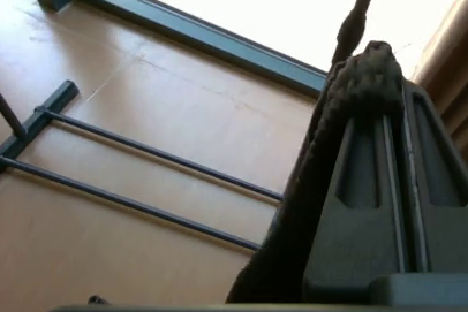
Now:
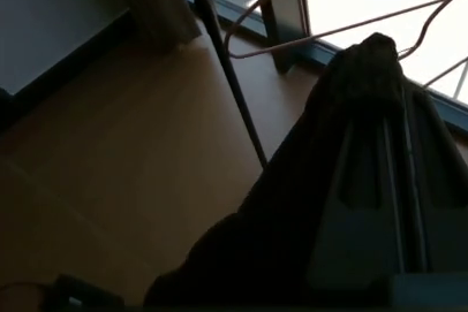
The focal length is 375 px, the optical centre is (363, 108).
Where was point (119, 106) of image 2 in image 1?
out of view
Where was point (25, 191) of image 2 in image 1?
out of view
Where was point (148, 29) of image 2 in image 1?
out of view
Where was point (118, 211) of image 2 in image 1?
out of view
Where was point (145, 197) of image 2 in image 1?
out of view
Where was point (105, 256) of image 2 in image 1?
out of view
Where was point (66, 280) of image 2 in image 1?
out of view
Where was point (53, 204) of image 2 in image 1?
out of view
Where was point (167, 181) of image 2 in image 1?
out of view
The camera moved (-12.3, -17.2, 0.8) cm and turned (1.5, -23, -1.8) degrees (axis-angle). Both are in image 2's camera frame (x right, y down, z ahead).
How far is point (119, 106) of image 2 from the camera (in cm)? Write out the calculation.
Match in image 1: out of view, so can't triangulate
Estimated depth ≈ 162.1 cm
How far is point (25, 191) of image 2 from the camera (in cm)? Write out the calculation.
Match in image 1: out of view, so can't triangulate
Estimated depth ≈ 140.7 cm
